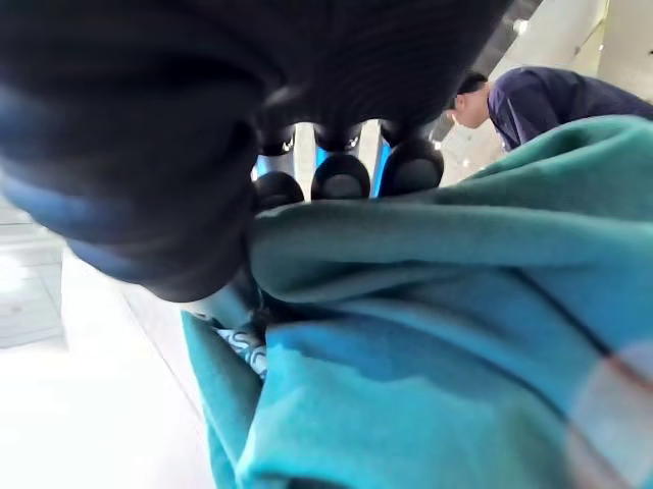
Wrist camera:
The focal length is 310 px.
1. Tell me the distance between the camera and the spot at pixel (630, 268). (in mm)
~75 mm
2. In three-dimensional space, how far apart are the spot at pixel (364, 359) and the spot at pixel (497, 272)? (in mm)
~43 mm
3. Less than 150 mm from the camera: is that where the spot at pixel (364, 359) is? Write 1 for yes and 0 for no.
1
